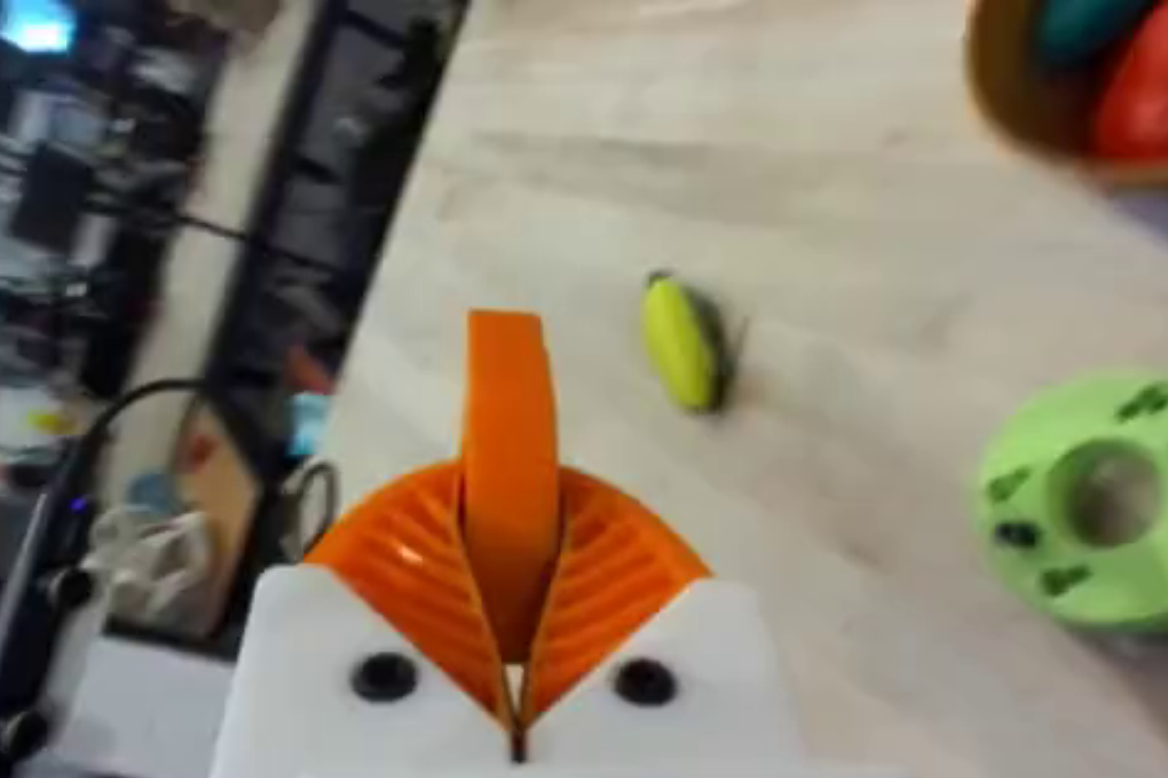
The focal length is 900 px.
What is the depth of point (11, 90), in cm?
434.3
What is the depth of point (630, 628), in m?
0.159
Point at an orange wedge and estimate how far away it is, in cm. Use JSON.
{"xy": [512, 445], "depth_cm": 18.0}
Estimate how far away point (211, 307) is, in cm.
212.2
